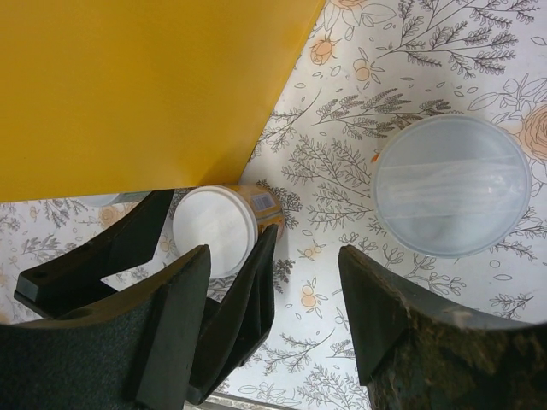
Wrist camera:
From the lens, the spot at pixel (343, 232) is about 11 in away.
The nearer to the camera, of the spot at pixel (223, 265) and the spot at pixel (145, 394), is the spot at pixel (145, 394).
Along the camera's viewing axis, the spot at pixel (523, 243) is 9 in out.
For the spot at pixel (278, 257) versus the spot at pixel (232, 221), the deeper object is the spot at pixel (278, 257).
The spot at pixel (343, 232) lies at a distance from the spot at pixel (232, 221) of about 4 in.
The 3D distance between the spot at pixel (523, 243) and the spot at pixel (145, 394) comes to 10 in.
